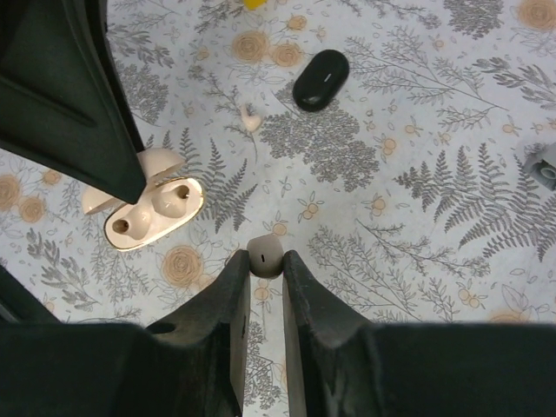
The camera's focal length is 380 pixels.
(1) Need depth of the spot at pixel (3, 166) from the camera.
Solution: That's 39.6 centimetres.
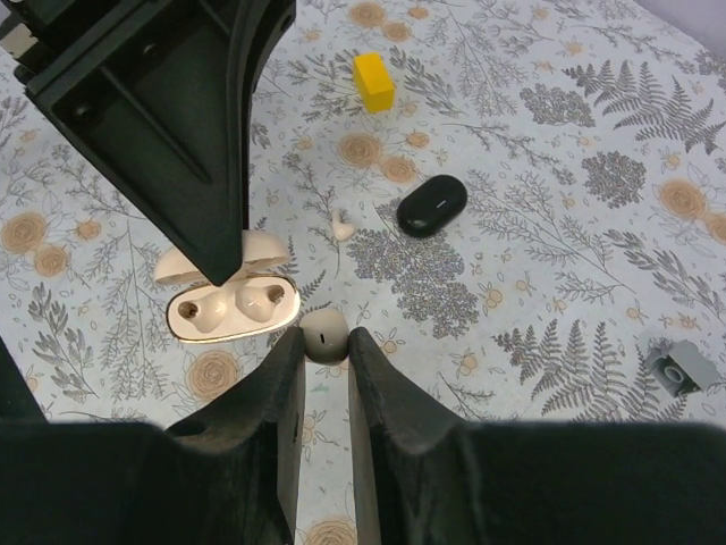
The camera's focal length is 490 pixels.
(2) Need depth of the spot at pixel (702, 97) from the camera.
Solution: That's 50.3 centimetres.
